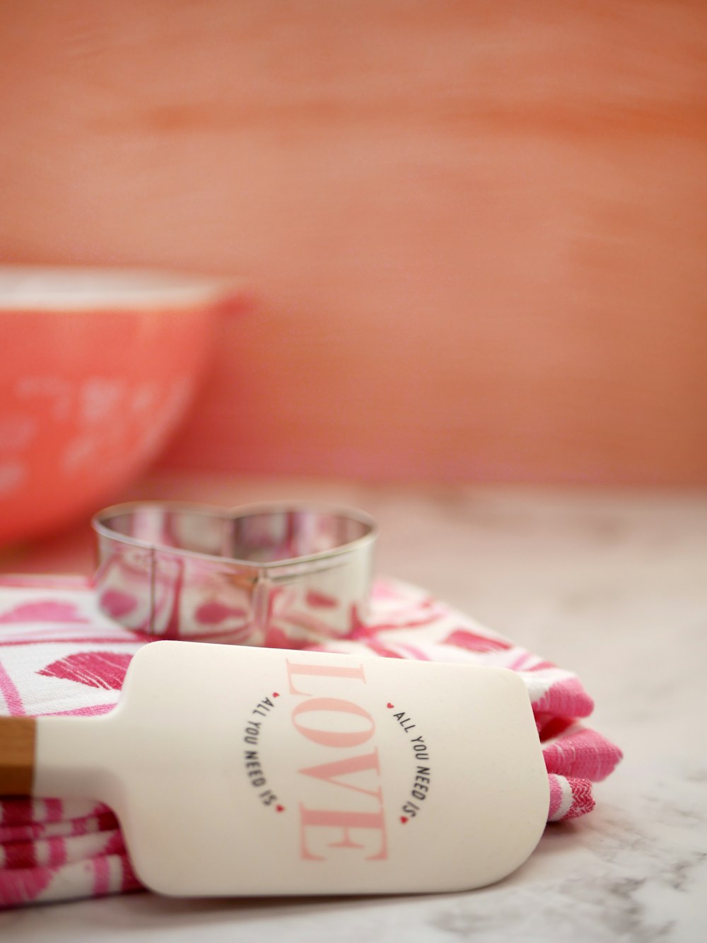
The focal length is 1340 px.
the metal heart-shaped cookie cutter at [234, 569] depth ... 31.0 centimetres
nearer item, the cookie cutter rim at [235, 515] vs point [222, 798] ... point [222, 798]
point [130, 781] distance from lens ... 25.1 centimetres
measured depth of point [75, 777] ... 25.0 centimetres
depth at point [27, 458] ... 39.8 centimetres
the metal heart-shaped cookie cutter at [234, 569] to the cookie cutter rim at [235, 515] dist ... 6.2 centimetres
